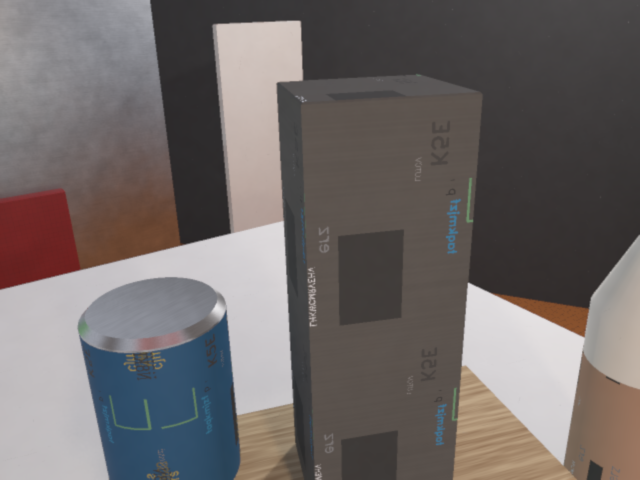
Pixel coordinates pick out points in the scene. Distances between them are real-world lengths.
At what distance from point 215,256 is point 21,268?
1.077m

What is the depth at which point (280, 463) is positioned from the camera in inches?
13.58

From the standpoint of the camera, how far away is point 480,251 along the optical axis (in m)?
2.550

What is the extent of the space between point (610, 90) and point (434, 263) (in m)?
2.202

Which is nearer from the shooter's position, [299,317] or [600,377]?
[299,317]

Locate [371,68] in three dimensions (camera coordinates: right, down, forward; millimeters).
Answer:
(217, -724, 2460)

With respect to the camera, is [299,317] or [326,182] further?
[299,317]

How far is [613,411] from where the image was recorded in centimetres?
37.2

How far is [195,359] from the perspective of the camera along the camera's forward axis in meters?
0.281

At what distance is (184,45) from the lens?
279.0cm

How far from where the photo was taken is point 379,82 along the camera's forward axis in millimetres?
266

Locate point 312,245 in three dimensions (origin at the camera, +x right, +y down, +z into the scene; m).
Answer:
(-0.003, 0.002, 0.239)

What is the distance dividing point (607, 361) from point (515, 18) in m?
2.091

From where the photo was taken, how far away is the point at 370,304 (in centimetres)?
25.5

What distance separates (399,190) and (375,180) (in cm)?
1.1

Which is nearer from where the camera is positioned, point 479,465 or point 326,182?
point 326,182

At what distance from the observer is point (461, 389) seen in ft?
1.332
